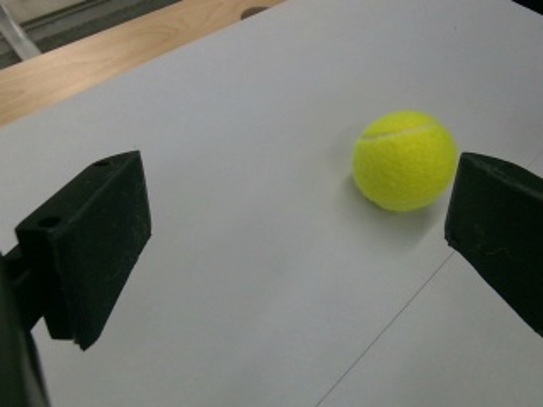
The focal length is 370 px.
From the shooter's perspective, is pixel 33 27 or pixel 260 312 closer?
pixel 260 312

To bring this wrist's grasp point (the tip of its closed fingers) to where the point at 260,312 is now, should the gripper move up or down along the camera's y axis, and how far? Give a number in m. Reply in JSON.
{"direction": "down", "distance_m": 0.070}

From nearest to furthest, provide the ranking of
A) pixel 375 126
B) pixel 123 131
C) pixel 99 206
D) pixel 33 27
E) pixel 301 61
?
pixel 99 206 < pixel 375 126 < pixel 123 131 < pixel 301 61 < pixel 33 27

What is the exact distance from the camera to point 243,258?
238 mm

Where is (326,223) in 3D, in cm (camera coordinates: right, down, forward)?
(3.9, 1.4, 25.8)

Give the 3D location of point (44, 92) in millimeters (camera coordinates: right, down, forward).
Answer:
(-211, -104, 342)

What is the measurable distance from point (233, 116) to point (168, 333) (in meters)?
0.180

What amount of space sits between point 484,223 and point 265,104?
257 mm

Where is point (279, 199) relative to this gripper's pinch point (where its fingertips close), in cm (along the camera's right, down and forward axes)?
(0.0, 0.2, 15.8)

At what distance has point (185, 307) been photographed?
0.217 metres

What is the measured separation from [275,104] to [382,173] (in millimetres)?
132

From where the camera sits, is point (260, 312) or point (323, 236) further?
point (323, 236)

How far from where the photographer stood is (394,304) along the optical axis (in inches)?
8.95

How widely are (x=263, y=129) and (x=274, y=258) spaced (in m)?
0.116

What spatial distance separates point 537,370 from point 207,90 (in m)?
0.310

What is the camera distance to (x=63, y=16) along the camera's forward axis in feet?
4.996

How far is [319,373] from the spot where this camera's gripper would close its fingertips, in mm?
138

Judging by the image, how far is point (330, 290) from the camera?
229 mm

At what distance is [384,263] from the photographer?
0.243 m

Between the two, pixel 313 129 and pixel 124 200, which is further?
pixel 313 129

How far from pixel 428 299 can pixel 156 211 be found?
188 mm

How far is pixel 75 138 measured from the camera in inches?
11.30

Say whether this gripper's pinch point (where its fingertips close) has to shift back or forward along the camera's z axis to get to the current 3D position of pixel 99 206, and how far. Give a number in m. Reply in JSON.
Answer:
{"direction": "back", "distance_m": 0.030}

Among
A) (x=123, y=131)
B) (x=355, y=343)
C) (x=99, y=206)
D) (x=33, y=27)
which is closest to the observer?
(x=99, y=206)

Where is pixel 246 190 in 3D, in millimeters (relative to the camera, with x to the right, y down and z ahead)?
(-18, -9, 268)

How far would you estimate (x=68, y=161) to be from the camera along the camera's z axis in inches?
10.76

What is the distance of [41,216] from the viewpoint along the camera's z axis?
70mm
